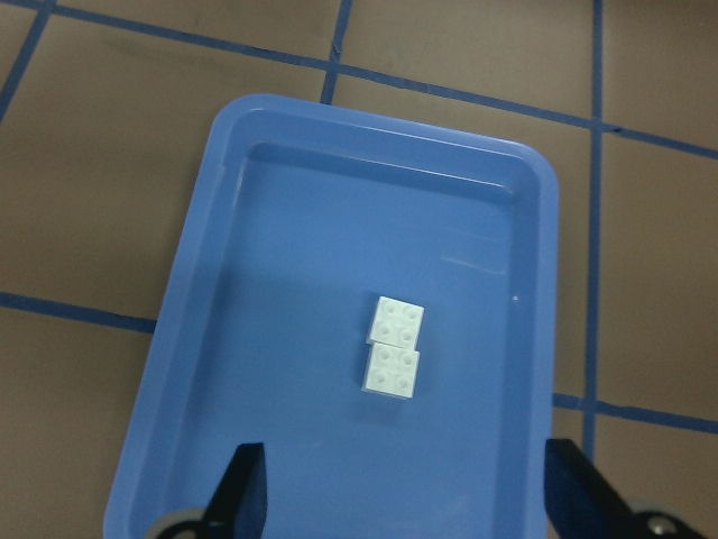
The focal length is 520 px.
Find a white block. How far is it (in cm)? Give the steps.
Position in the image: (397, 319)
Edge pixels: (373, 318), (419, 330)
Span in the image = √((419 - 373)² + (330 - 318)²) = 48 px
Real span ≈ 3.3 cm
Distance from the camera = focal length · real span / span in the image = 520 · 3.3 / 48 = 35.8 cm
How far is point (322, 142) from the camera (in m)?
0.41
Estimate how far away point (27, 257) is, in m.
0.36
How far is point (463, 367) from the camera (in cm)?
37.7
